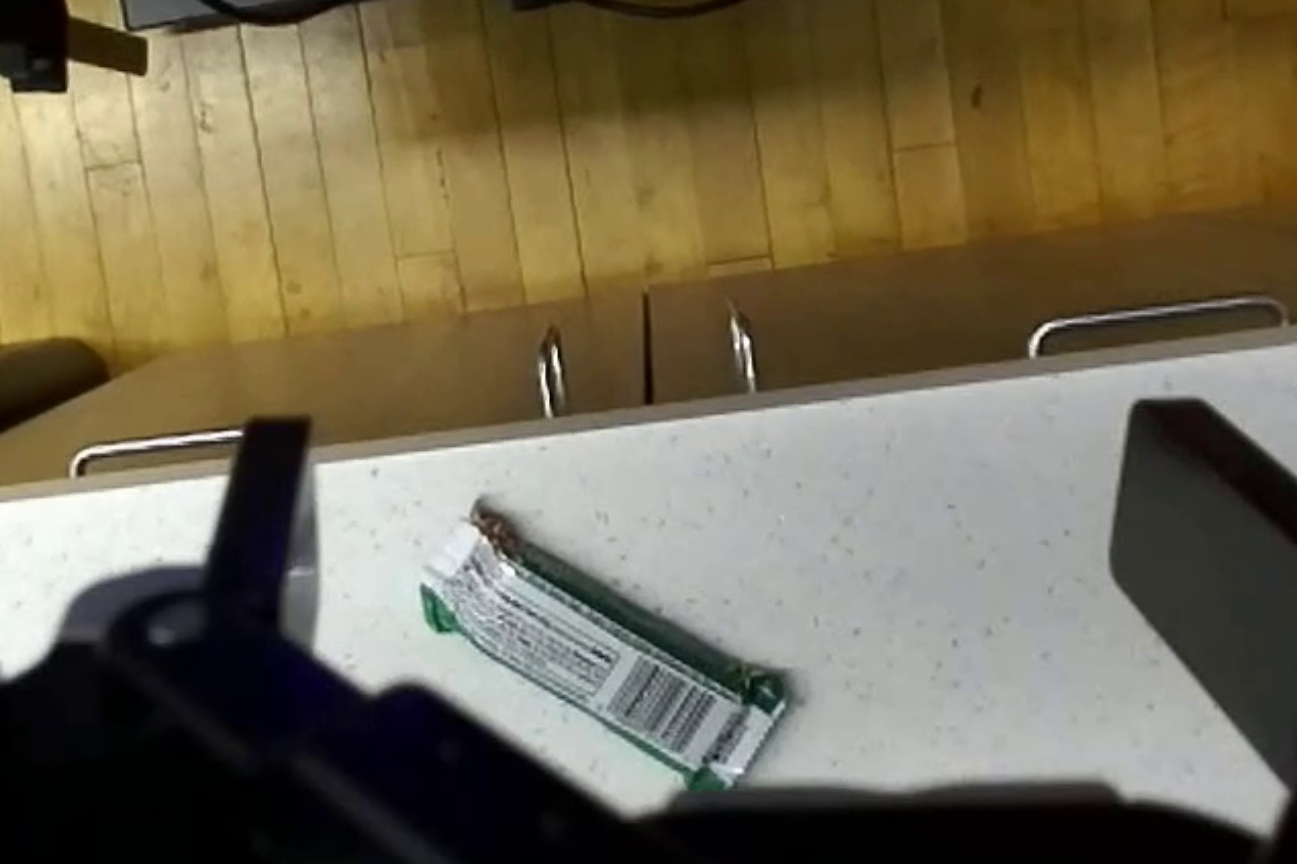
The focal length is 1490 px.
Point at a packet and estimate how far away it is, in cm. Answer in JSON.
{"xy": [603, 656], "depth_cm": 52.7}
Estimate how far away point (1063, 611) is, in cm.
53.0
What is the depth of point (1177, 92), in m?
1.313
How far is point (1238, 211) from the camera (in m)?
1.283
